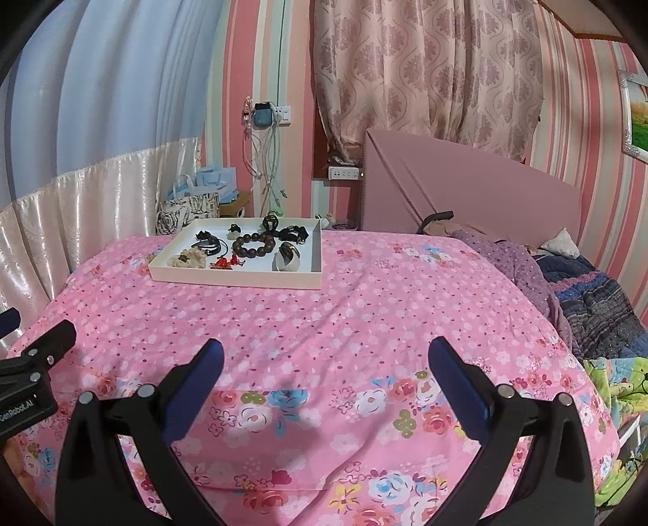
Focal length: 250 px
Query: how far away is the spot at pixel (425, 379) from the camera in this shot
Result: ~0.259 m
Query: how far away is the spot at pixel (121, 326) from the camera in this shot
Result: ~0.287 m
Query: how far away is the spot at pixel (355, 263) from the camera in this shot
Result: ~0.489 m
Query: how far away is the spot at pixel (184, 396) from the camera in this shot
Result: ~0.068 m
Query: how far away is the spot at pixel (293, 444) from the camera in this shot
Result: ~0.191 m
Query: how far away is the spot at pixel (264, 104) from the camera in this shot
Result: ~0.938 m
